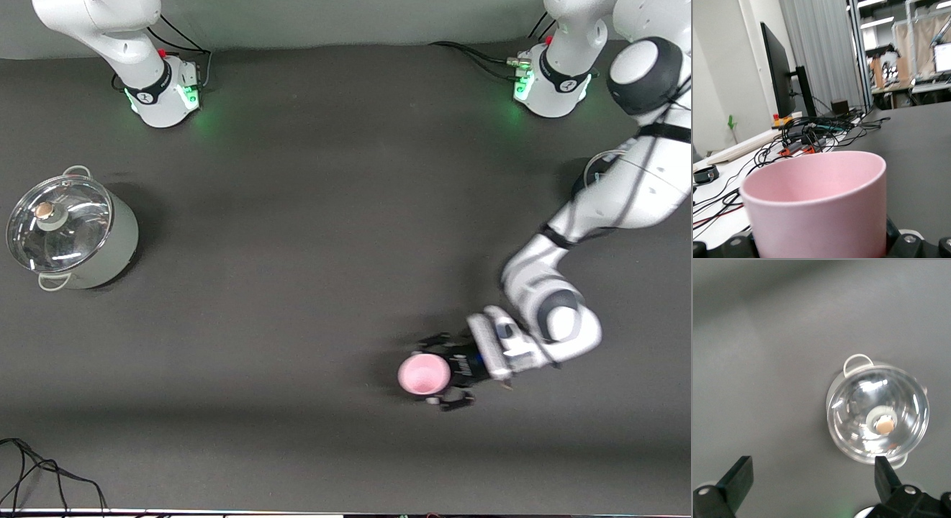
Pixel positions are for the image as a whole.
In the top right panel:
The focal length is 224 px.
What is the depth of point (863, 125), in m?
1.061
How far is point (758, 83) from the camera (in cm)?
226.7
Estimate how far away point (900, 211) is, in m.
0.379
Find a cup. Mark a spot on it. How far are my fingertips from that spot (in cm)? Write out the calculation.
Where the fingertips would meet: at (830, 225), depth ≈ 16.4 cm
Cup: at (817, 210), depth ≈ 9.2 cm
Ahead = object depth − fingertip depth = 9.2 − 16.4 = -7.2 cm
Right of the fingertips ≈ -0.1 cm
Down from the fingertips ≈ -3.3 cm
Distance = √(ahead² + right² + down²) = √((-7.2)² + (-0.1)² + (-3.3)²) = 7.9 cm
